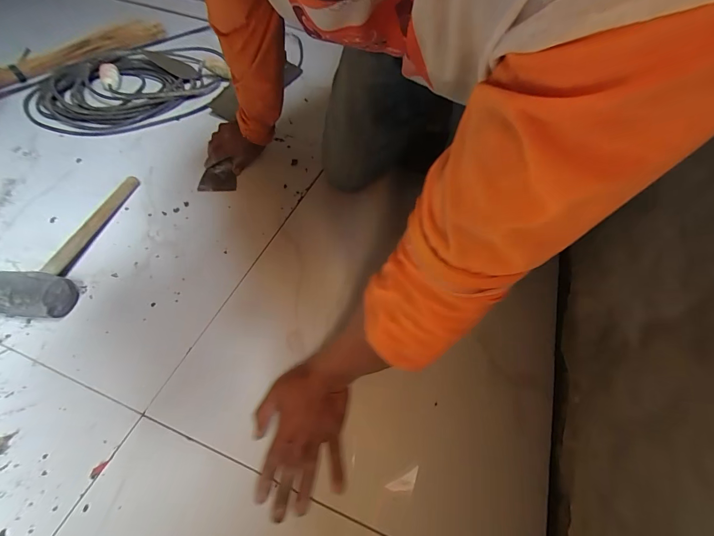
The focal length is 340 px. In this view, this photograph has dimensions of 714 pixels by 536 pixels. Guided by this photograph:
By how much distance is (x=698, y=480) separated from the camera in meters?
0.216

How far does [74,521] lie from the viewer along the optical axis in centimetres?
35.7

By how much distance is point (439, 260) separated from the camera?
21.2 cm

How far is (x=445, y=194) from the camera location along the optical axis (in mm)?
197

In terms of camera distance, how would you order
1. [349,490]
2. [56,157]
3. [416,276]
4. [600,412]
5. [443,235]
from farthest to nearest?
[56,157], [349,490], [600,412], [416,276], [443,235]

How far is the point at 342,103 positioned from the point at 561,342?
502 millimetres

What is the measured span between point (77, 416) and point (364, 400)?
0.361 meters

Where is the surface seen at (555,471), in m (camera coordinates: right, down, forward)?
(0.232, 0.237, 0.393)

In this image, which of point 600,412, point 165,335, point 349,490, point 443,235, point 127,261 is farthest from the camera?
point 127,261

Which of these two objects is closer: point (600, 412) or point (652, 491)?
point (652, 491)

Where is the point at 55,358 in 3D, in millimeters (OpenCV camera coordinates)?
(-405, 121, 453)

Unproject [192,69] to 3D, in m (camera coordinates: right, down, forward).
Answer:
(-0.461, -0.557, 0.945)

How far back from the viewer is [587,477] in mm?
322

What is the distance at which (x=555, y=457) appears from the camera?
40.1 centimetres

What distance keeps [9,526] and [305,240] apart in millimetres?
485

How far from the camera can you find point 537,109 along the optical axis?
13.7cm

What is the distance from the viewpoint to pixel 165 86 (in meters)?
0.892

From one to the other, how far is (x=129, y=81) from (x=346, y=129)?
0.803 m

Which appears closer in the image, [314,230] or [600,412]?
[600,412]

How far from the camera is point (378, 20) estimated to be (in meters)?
0.263

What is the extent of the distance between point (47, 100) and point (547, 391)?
1240 millimetres

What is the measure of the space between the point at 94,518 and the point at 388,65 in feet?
2.241

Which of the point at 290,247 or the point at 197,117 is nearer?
the point at 290,247
